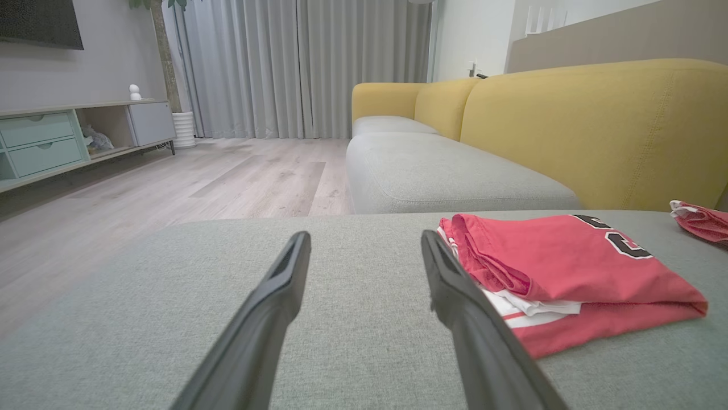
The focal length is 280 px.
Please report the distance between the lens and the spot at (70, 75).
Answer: 70.6 in
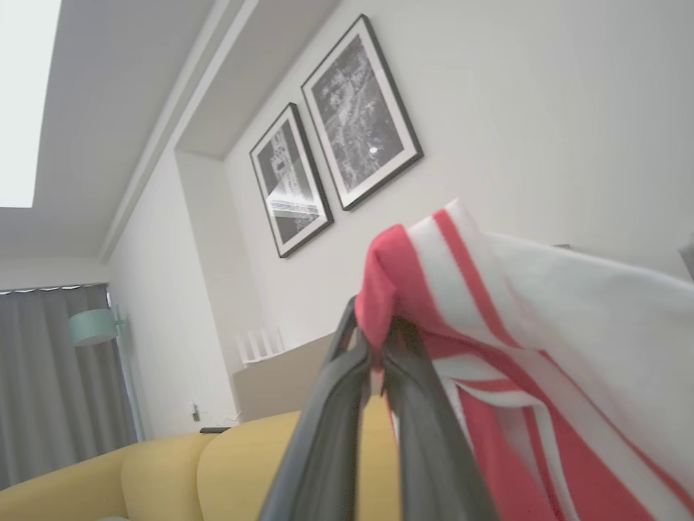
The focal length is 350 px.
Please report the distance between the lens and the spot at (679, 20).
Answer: 28.5 in
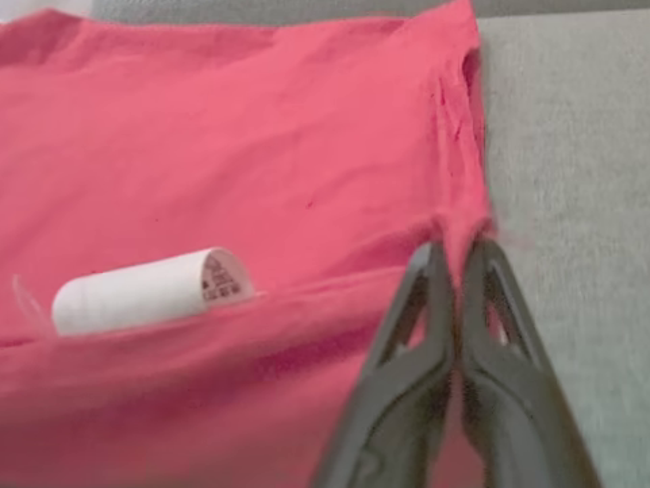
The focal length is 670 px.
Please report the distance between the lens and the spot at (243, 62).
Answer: 12.7 in
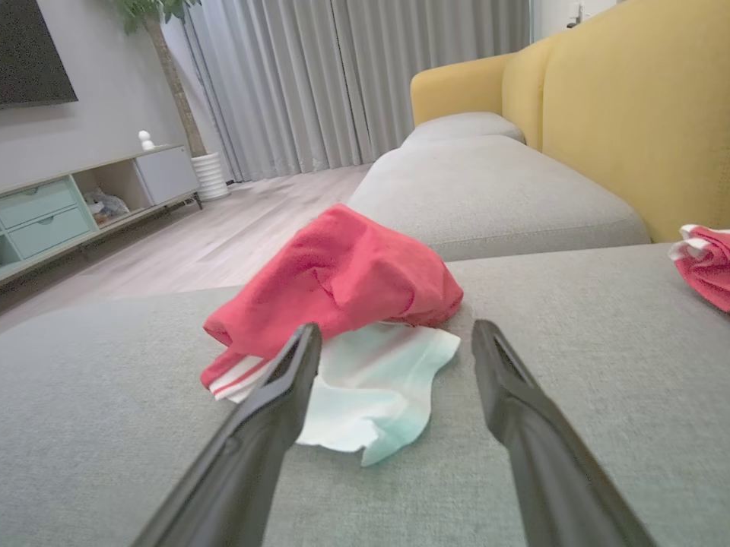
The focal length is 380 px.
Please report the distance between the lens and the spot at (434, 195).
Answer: 28.1 in
